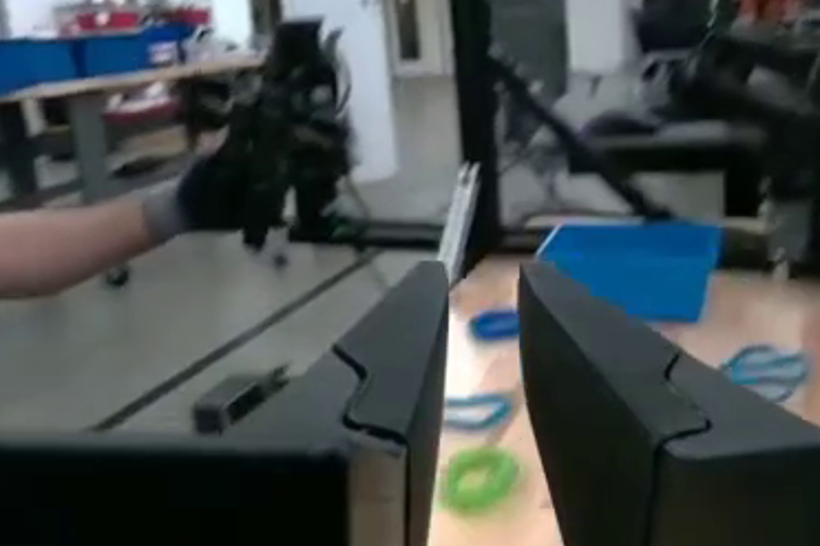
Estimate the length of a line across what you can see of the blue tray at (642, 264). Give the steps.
Actual span: about 14.5 cm
Edge pixels: (539, 259), (711, 275)
Span in pixels = sqrt((711 - 539)^2 + (275 - 259)^2) = 173 px
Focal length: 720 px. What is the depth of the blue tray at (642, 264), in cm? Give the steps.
Distance = focal length * actual span / span in pixels = 720 * 14.5 / 173 = 60.3 cm
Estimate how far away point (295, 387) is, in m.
0.068
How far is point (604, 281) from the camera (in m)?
0.631
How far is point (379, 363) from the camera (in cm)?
7.2
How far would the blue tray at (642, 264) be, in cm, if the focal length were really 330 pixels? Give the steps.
Distance = focal length * actual span / span in pixels = 330 * 14.5 / 173 = 27.7 cm
